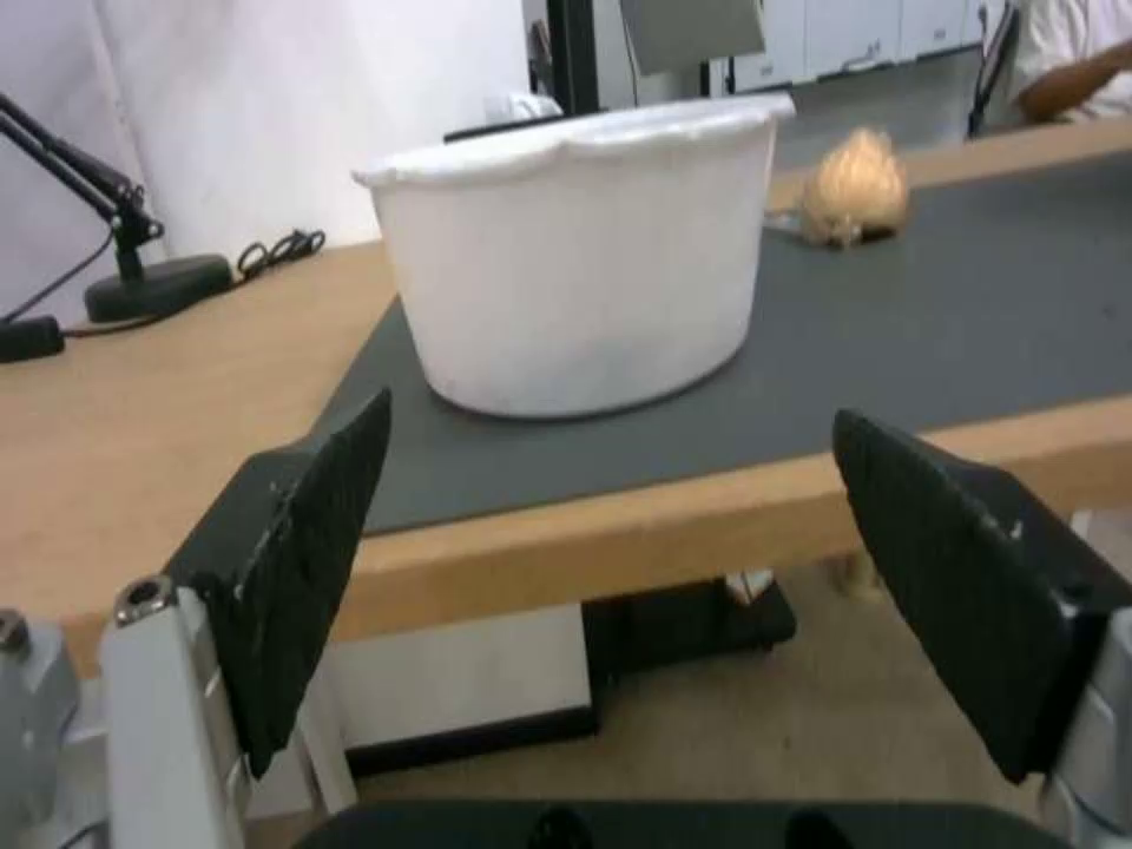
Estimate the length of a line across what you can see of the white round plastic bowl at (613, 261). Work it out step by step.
Real span ≈ 19.0 cm
Opposite edges: (398, 293), (760, 240)
Span in pixels = √((760 − 398)² + (293 − 240)²) = 366 px
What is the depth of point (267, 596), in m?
0.08
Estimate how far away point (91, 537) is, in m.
0.28
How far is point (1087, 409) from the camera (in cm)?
25.4
